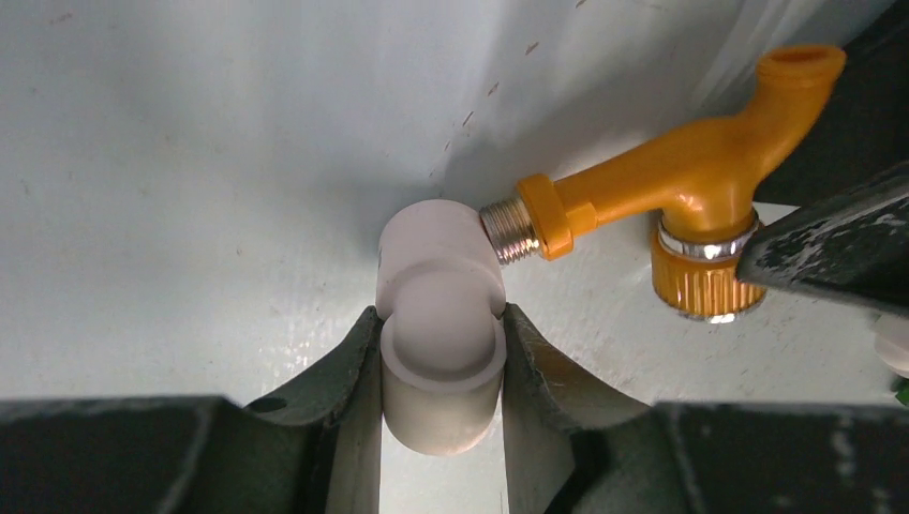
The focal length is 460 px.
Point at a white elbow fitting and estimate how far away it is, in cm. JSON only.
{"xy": [440, 288], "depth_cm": 11.7}
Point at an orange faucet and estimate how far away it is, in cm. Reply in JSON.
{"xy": [693, 174], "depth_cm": 13.4}
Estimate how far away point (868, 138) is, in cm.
14.9
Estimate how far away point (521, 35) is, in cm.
12.9
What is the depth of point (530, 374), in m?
0.09
